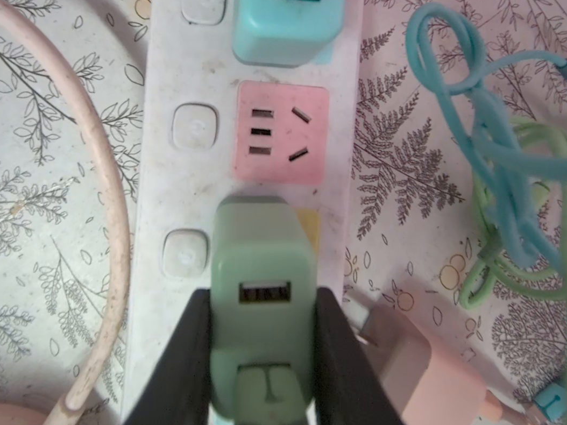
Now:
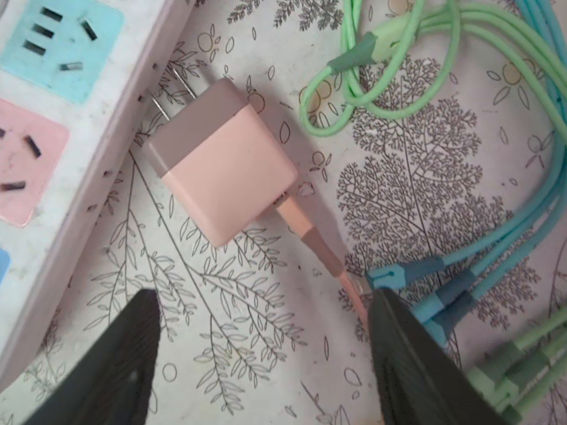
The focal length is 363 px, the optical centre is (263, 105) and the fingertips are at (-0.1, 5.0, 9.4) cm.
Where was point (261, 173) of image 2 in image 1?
[462, 402]
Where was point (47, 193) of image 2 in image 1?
out of view
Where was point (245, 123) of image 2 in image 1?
[438, 370]
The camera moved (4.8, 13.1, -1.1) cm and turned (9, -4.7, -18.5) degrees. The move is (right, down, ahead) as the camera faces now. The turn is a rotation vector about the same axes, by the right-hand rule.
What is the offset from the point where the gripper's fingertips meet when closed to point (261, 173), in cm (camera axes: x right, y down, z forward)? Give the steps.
Same point in image 1: (462, 402)
Lens distortion: small
With the camera's turn undone = (462, 402) rotated by (-9, 4.7, 18.5) degrees = (402, 598)
Parallax in y = 598 - 173 = 425 px
Pixels from centre = 598 - 105 = 493 px
Depth = (focal length · move down - pixels from centre · move ahead) / parallax = (363 · 13.1 - 493 · (-1.1)) / 425 = (4755.3 - (-542.3)) / 425 = 5297.6 / 425 = 12.5 cm
Right of the camera ≈ 0.0 cm
Down from the camera ≈ 2.2 cm
From the fingertips = (right, down, depth) - fingertips = (0.0, 2.2, 12.5) - (-0.1, 5.0, 9.4) = (0.1, -2.8, 3.1) cm
Would closing now pinch that exact spot? no
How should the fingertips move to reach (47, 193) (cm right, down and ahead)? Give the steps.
Same point in image 1: out of view, so can't triangulate
Estimated depth ≈ 12.1 cm
Right of the camera ≈ -7.2 cm
Down from the camera ≈ 2.7 cm
From the fingertips = (right, down, depth) - fingertips = (-7.2, 2.7, 12.1) - (-0.1, 5.0, 9.4) = (-7.1, -2.3, 2.7) cm
Would closing now pinch that exact spot? no
